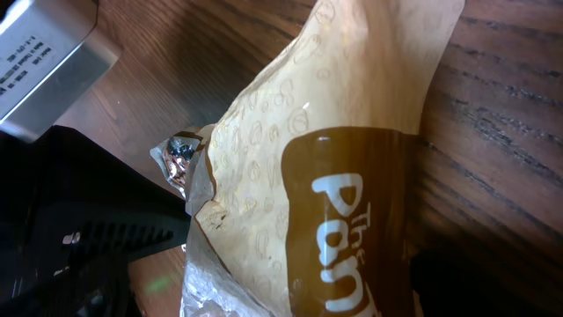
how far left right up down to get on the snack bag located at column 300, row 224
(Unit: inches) Right by 0.2 in, up by 1.1 in
